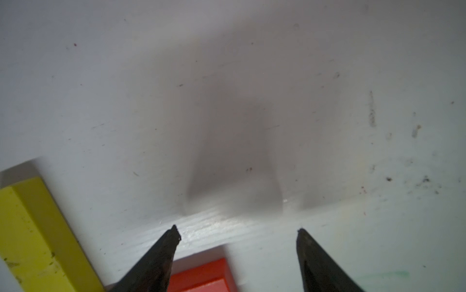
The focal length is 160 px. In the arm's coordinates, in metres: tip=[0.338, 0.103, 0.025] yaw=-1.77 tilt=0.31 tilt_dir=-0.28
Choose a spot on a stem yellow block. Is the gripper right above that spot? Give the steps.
Stem yellow block: pixel (41, 251)
Spot straight below the gripper: (232, 221)
Gap right in the picture ~ -0.109 m
Gap up in the picture ~ -0.007 m
Picture right, in the arm's axes = (cos(yaw), sin(yaw)) = (cos(-1.77), sin(-1.77)) = (-0.198, -0.980)
Picture up, in the arm's axes = (-sin(yaw), cos(yaw)) = (0.980, -0.198)
Move = gap right * picture right + gap up * picture up = -0.109 * (-0.198, -0.980) + (-0.007) * (0.980, -0.198) = (0.015, 0.108) m
Goal = tip + move = (0.338, 0.103) + (0.015, 0.108) = (0.353, 0.211) m
Length of the move = sqrt(0.015**2 + 0.108**2) = 0.109 m
Lined up (within 0.02 m)? 0.109 >= 0.02, so no
